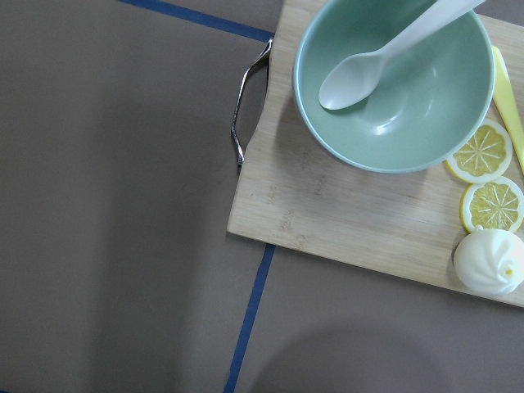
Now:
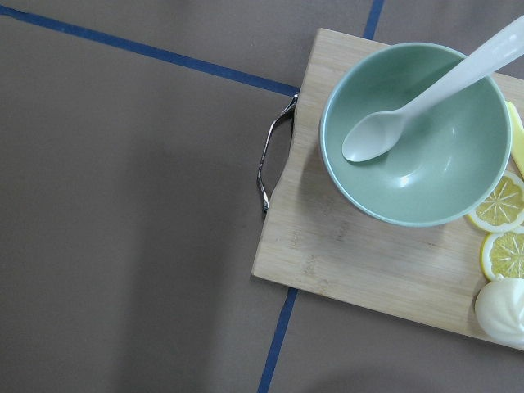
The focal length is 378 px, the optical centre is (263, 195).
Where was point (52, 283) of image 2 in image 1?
[19, 245]
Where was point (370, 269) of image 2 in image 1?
[349, 223]
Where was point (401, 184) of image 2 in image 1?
[380, 132]
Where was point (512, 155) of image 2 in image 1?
[494, 101]
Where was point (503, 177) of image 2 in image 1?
[486, 125]
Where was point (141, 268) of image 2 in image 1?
[111, 227]
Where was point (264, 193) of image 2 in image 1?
[239, 147]
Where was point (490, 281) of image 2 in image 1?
[469, 232]
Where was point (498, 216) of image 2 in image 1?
[479, 166]
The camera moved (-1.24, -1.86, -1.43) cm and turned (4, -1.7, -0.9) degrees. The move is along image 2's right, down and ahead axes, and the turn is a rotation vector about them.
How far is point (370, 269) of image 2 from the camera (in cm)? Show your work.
In image 1: (349, 223)
Lens distortion: small
With the camera's turn undone = (349, 223) rotated by (-4, 1.7, 0.9) degrees = (361, 251)
Parallax in y = 251 - 269 = -18 px
Pixels from centre = 251 - 195 = 56 px
Depth = (focal length * move down - pixels from centre * move ahead) / parallax = (378 * (-1.86) - 56 * (-1.43)) / (-18) = (-703.08 - (-80.08)) / (-18) = -623 / (-18) = 34.6 cm
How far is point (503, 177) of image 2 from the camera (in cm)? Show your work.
In image 1: (486, 125)
Lens distortion: small
With the camera's turn undone = (486, 125) rotated by (-4, 1.7, 0.9) degrees = (500, 155)
Parallax in y = 155 - 177 = -22 px
Pixels from centre = 155 - 195 = -40 px
Depth = (focal length * move down - pixels from centre * move ahead) / parallax = (378 * (-1.86) - (-40) * (-1.43)) / (-22) = (-703.08 - 57.2) / (-22) = -760.28 / (-22) = 34.6 cm
